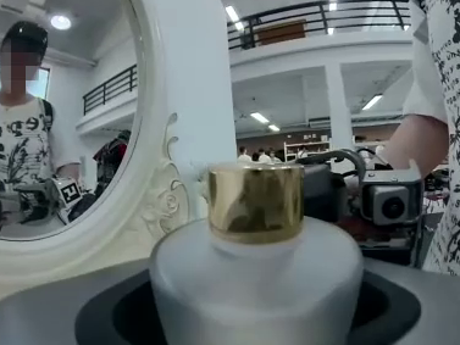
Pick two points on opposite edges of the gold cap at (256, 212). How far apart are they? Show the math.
Physical size ≈ 3.4 cm
Endpoints: (256, 163), (256, 244)
Size in pixels = 244 − 163 = 81 px
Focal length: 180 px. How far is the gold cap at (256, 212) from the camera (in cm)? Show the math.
Distance from the camera = focal length × physical size ÷ size in pixels = 180 × 3.4 ÷ 81 = 7.6 cm
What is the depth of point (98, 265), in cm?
22.1
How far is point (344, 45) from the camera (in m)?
2.345
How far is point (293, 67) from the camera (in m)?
2.637
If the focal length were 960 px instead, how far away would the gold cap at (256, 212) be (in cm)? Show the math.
Distance from the camera = focal length × physical size ÷ size in pixels = 960 × 3.4 ÷ 81 = 40.3 cm
